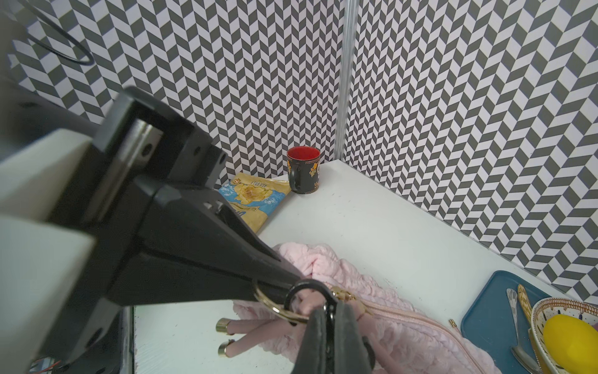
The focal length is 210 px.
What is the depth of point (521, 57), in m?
0.378
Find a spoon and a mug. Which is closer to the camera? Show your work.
Spoon: at (516, 324), depth ≈ 36.2 cm
Mug: at (304, 177), depth ≈ 60.0 cm
Comparison: 36.2 < 60.0
Answer: spoon
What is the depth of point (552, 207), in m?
0.395
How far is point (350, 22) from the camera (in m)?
0.640
